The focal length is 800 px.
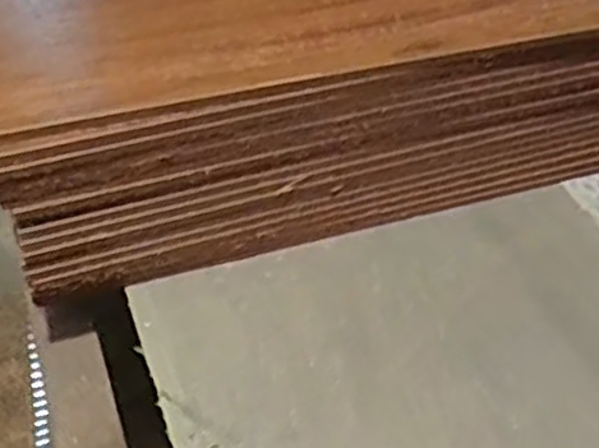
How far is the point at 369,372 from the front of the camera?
57.6 cm

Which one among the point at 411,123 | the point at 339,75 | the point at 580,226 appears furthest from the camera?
the point at 580,226

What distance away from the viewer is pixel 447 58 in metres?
0.578

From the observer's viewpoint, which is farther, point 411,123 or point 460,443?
point 411,123

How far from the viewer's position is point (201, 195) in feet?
1.940

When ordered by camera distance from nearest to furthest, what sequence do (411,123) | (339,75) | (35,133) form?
(35,133), (339,75), (411,123)

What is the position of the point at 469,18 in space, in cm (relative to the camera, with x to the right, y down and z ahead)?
(12.5, -15.1, 59.2)

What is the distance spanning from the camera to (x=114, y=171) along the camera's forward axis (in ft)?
1.792

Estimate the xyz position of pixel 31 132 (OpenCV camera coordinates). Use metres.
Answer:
(-0.168, -0.057, 0.507)

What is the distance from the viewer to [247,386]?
0.564 m

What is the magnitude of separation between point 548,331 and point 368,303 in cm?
13.8

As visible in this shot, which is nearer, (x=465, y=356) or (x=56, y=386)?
(x=465, y=356)

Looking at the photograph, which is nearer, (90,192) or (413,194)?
(90,192)

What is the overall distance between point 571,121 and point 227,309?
33.0 centimetres

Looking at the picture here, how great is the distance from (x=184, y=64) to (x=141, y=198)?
0.327 ft

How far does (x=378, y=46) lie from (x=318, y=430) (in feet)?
0.897

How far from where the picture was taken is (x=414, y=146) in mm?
639

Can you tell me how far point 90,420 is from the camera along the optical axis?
2.053 feet

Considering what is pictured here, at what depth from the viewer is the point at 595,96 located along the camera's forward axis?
66.0 centimetres

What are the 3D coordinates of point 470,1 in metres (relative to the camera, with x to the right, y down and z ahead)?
(0.130, -0.168, 0.611)

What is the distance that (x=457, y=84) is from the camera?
1.982 ft

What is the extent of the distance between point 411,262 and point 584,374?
0.156 m

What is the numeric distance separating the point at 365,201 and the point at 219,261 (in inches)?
5.08
